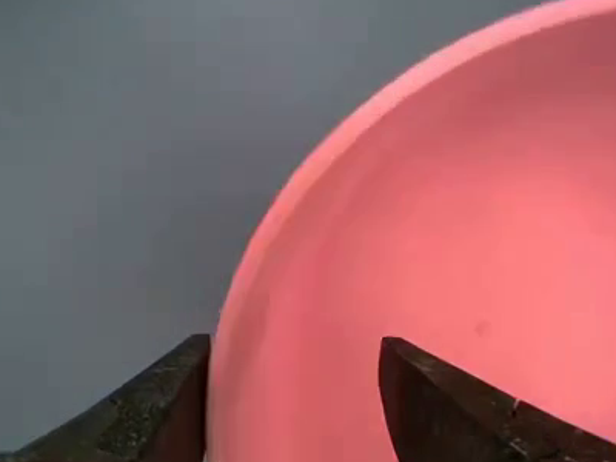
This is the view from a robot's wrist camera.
Tell me if the pink bowl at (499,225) is further right than the fingers.
Answer: Yes
Where is the pink bowl vertically relative to where my hand is pointing, in the wrist camera image (cm)?
Answer: 2 centimetres up
how far away is the pink bowl from the camera in this shot
I need it in cm.
Answer: 13 centimetres
